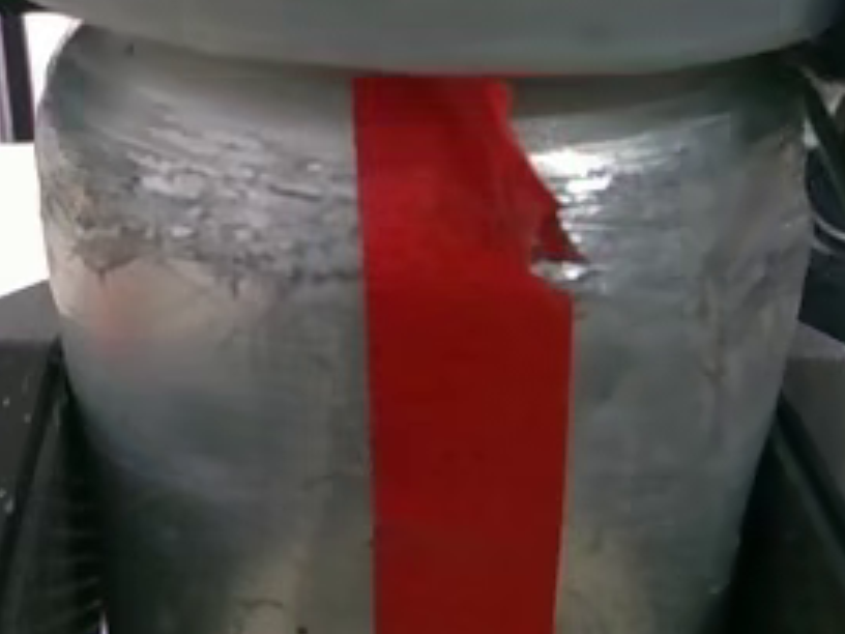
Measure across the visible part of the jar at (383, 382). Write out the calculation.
Real size ≈ 4.0 cm
Edges: (73, 382), (778, 382)
Apparent size = 778 - 73 = 705 px
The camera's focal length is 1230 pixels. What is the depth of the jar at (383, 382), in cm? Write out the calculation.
Depth = focal length · real size / apparent size = 1230 · 4.0 / 705 = 7.0 cm
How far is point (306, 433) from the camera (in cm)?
6.3
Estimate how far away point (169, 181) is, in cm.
6.3
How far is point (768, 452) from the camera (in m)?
0.071
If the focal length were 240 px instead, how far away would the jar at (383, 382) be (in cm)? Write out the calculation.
Depth = focal length · real size / apparent size = 240 · 4.0 / 705 = 1.4 cm
